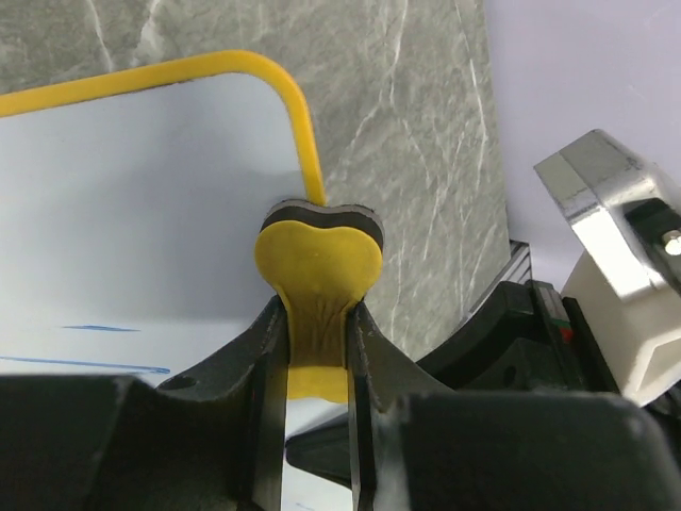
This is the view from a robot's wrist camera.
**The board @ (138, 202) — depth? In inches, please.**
Estimated at 5.5 in.

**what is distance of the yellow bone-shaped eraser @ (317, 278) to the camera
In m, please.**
I'd say 0.122 m.

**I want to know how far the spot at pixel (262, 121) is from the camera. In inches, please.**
The spot at pixel (262, 121) sits about 5.2 in away.

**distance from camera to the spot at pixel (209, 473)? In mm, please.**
The depth is 53 mm.

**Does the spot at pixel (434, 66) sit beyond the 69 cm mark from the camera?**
No.

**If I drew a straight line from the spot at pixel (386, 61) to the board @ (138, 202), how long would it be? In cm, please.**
Best guess: 29.7 cm.

